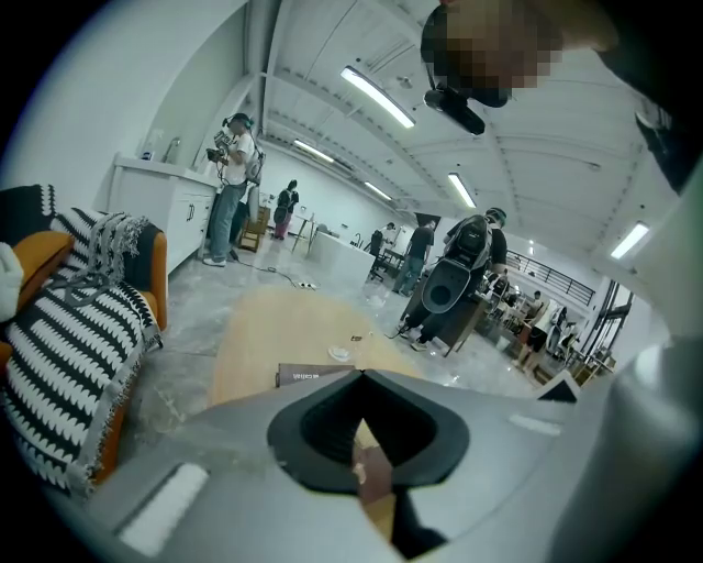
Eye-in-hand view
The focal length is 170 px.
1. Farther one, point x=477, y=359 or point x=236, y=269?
point x=477, y=359
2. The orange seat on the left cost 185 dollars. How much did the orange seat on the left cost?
The orange seat on the left cost 185 dollars.
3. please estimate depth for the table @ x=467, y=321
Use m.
about 1.49 m
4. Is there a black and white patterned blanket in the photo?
Yes, there is.
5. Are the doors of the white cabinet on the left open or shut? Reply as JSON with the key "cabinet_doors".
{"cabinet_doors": "shut"}
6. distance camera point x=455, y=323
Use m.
about 1.56 m
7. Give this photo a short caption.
Gripper view of a busy workshop room
